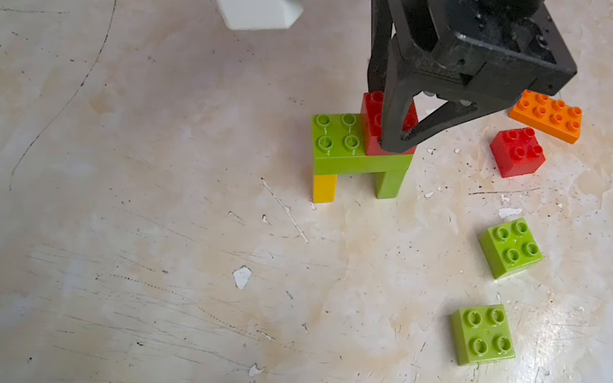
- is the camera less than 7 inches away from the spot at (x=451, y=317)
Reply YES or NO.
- NO
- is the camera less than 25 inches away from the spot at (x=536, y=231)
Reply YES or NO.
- YES
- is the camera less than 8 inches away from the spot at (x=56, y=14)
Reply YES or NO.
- NO
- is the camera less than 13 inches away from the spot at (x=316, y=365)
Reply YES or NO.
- YES
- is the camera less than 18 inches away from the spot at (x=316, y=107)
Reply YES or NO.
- YES
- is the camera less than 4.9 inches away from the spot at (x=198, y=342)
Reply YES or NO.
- NO
